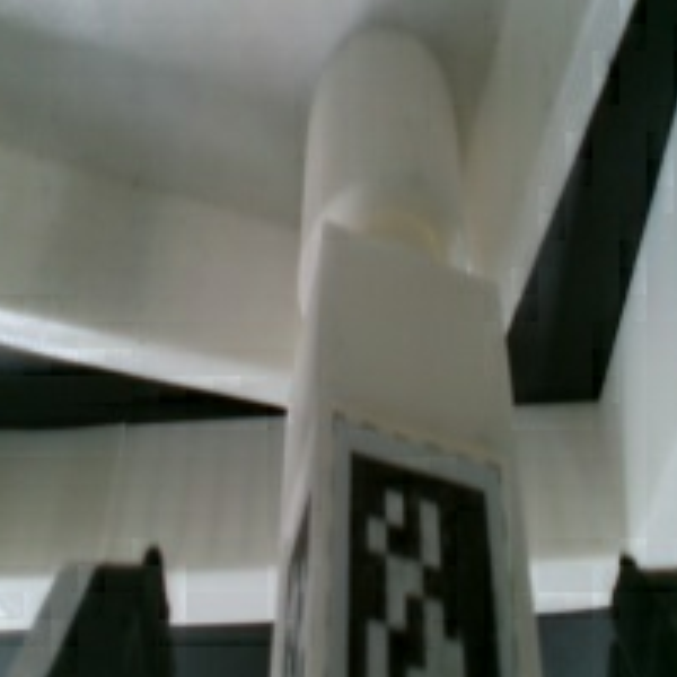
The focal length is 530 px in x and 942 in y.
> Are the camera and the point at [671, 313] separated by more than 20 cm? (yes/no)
no
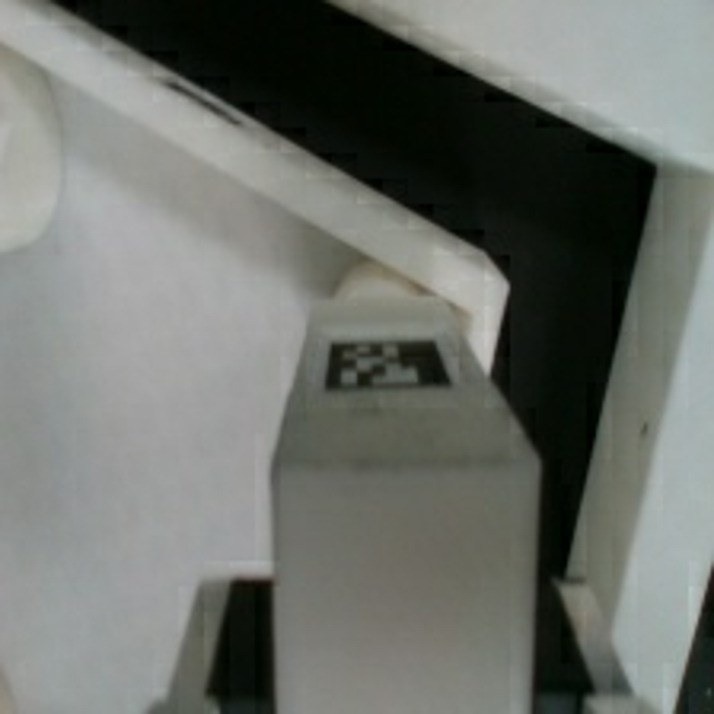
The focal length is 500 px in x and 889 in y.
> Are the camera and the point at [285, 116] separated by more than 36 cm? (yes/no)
no
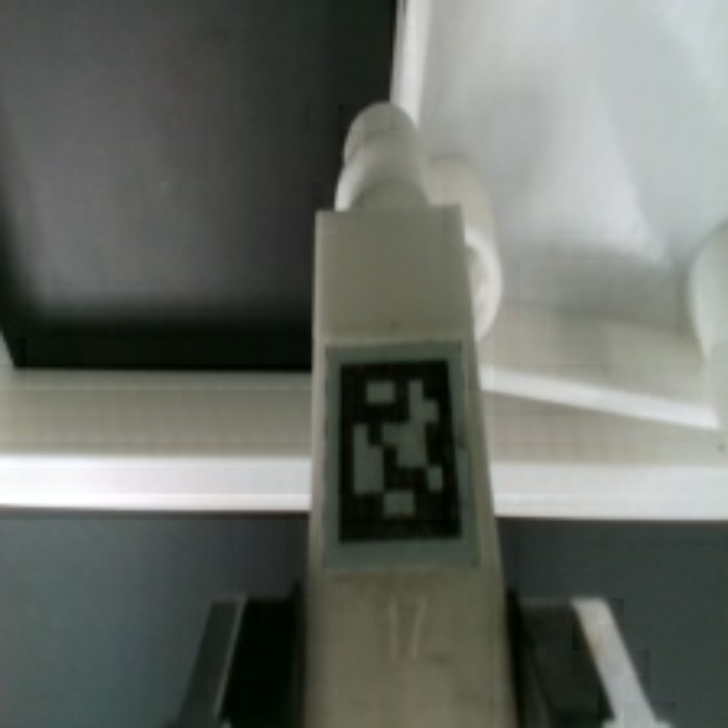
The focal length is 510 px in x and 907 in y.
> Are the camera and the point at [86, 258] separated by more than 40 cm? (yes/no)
no
